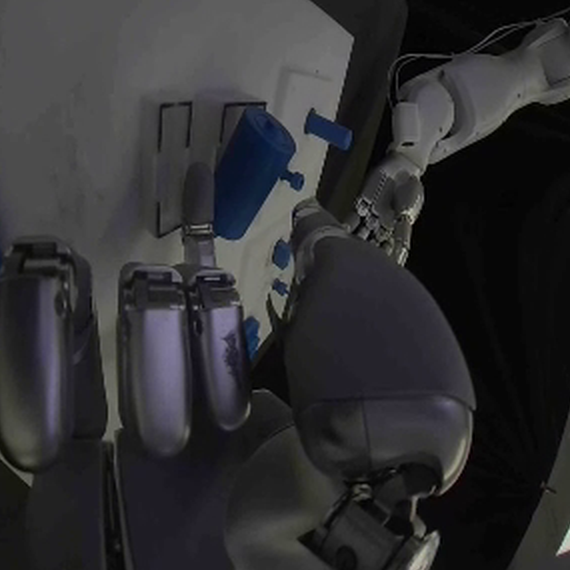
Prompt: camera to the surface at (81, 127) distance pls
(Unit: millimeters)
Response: 75

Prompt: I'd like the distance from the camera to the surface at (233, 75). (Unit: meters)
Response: 0.133

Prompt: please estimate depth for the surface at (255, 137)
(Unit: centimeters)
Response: 12.2

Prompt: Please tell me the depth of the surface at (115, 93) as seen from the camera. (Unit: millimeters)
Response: 81

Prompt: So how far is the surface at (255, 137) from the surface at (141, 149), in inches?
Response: 2.2

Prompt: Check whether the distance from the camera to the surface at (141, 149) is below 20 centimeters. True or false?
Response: True

